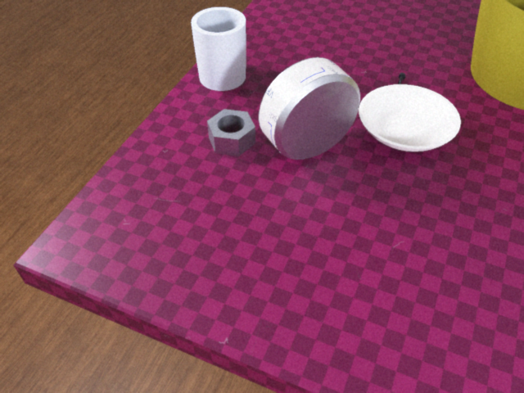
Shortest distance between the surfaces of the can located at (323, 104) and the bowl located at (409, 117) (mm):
11
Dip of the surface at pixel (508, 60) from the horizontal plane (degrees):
82
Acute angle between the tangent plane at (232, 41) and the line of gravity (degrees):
1
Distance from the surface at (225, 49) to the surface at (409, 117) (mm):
188
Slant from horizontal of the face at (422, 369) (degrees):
0
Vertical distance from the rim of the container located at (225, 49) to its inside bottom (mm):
59
